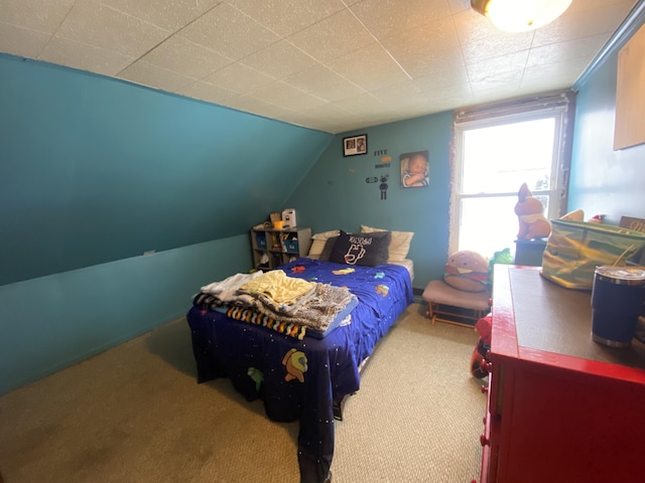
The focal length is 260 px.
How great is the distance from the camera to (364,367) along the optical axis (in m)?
2.11

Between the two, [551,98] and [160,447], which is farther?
[551,98]

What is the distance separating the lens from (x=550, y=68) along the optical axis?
1.76 metres

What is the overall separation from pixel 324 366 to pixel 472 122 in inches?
104

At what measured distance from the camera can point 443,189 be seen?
282 cm

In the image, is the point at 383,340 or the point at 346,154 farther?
the point at 346,154

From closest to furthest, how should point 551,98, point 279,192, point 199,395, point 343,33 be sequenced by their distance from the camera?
1. point 343,33
2. point 199,395
3. point 551,98
4. point 279,192

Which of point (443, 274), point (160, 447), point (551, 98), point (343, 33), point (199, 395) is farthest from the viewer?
point (443, 274)

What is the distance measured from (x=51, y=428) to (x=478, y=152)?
160 inches

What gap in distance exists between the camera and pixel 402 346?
234cm

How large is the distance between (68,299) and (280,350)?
7.17ft

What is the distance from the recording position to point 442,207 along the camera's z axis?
286cm

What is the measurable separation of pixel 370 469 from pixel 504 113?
2.96 meters

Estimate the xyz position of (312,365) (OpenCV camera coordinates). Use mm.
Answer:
(-51, 658, 1397)

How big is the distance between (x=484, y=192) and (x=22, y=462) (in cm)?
394

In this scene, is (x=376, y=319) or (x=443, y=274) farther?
(x=443, y=274)

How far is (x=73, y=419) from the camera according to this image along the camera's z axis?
1760 millimetres

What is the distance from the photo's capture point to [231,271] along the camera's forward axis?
3.81 m

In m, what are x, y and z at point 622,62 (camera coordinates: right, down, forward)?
(1.42, -0.85, 1.25)

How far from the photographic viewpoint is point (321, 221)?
12.1 ft

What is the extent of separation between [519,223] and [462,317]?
124 cm

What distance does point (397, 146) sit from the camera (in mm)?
2980

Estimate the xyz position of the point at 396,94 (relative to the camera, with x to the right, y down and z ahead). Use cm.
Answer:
(58, -116, 208)
